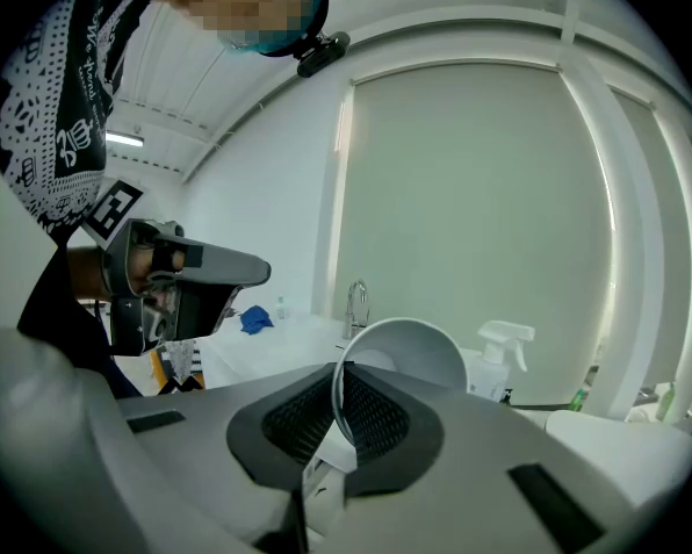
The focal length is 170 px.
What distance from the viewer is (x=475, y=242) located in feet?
2.24

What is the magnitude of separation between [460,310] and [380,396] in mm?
830

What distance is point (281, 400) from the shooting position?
60 millimetres

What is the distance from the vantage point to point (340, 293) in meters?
1.01

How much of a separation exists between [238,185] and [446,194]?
169.5 cm

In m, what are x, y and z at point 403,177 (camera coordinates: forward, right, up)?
(0.839, 0.312, 0.539)

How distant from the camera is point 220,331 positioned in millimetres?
599

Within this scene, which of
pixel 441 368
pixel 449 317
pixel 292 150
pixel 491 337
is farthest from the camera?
pixel 292 150

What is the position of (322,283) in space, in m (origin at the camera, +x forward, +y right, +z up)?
(0.960, -0.133, -0.040)

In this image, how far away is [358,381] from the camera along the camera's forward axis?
0.09m

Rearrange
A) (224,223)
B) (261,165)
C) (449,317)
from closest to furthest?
(449,317) → (261,165) → (224,223)

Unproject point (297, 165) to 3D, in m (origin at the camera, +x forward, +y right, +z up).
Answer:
(0.984, -0.308, 0.721)

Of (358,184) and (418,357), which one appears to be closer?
(418,357)

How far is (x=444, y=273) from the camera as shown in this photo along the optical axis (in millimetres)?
752

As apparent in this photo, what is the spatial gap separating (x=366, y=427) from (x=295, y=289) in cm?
91.8

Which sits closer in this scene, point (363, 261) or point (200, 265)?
point (200, 265)

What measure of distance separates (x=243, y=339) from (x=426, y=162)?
1204 millimetres

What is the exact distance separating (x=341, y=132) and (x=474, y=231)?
40.00 inches

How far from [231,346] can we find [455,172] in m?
1.24

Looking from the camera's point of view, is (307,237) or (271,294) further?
(271,294)

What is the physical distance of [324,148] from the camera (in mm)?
889

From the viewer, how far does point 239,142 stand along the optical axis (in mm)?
1478

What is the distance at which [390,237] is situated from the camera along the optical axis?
876 millimetres
